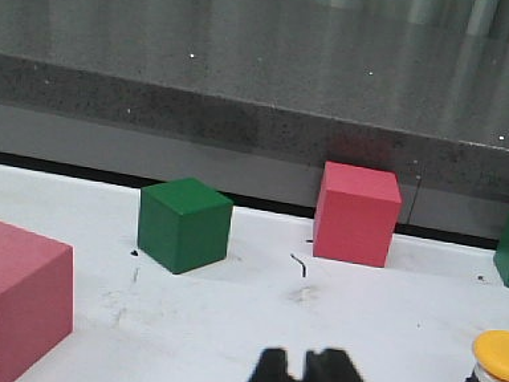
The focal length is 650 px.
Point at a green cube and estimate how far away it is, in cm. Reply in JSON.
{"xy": [184, 216], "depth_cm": 44.0}
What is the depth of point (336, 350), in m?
0.119
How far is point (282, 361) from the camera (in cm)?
11.6
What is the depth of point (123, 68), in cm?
54.9
